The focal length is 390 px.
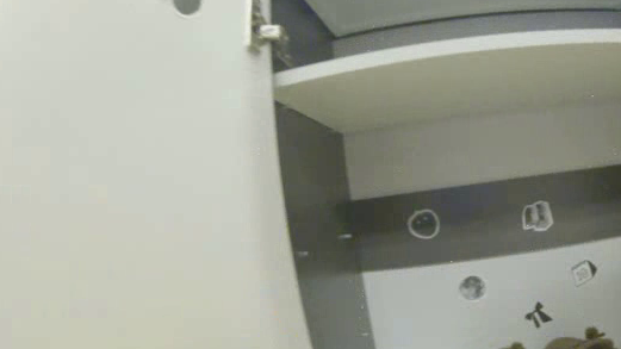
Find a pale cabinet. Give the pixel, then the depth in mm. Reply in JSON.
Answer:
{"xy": [489, 75], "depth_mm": 358}

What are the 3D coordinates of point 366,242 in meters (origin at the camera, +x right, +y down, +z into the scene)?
(0.084, 0.118, 0.569)

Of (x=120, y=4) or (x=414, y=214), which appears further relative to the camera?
(x=414, y=214)

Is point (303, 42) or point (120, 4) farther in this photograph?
point (303, 42)

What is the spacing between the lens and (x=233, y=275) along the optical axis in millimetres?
241

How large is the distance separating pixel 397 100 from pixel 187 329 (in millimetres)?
362

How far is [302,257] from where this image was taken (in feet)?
1.225

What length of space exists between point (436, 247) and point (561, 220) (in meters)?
0.198

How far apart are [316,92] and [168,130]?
8.15 inches

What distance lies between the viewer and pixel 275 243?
11.92 inches

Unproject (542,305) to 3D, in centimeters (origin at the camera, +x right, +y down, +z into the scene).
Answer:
(34.4, 22.6, 46.4)

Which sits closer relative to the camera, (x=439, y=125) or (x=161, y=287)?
(x=161, y=287)

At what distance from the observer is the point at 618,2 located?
16.00 inches

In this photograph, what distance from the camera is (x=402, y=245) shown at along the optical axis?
55.0 centimetres

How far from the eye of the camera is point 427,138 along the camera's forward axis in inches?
21.71

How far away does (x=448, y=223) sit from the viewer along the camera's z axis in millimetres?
528

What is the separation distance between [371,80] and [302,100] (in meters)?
0.081

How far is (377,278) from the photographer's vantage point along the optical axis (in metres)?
0.560
